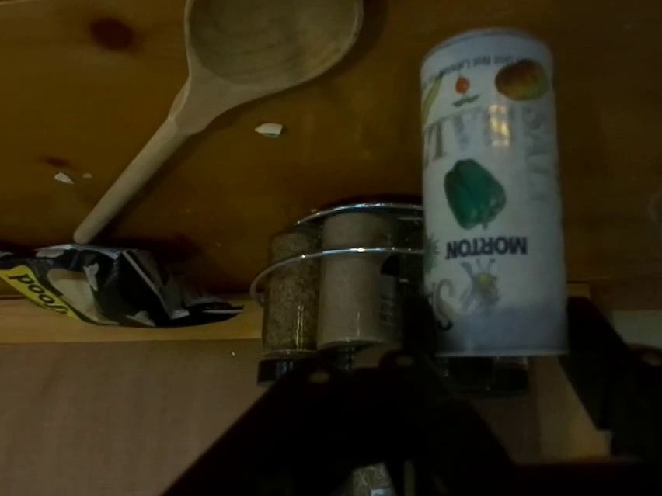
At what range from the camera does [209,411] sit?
46.5 cm

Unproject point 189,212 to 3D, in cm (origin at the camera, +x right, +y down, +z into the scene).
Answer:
(-8.8, -2.2, 37.2)

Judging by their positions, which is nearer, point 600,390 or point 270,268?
point 600,390

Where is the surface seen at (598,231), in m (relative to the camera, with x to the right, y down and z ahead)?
(0.172, -0.011, 0.350)

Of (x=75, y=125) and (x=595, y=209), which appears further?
(x=595, y=209)

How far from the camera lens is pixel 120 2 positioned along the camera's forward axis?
216mm

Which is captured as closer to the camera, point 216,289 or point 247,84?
point 247,84

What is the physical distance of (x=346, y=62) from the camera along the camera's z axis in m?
0.232

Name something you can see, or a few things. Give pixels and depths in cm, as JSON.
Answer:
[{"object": "wooden spoon", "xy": [267, 32], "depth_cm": 21.3}, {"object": "white bottle", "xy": [493, 182], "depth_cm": 15.1}]

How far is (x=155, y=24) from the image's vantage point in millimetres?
224

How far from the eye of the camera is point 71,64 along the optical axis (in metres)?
0.251

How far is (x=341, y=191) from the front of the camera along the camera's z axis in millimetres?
330

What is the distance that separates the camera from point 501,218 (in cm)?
14.9

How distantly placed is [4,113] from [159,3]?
4.80 inches

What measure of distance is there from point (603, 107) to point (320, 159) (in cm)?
14.0

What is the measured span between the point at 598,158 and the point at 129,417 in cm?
40.3

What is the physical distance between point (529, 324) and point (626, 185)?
0.641 ft

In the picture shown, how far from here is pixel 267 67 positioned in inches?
8.81
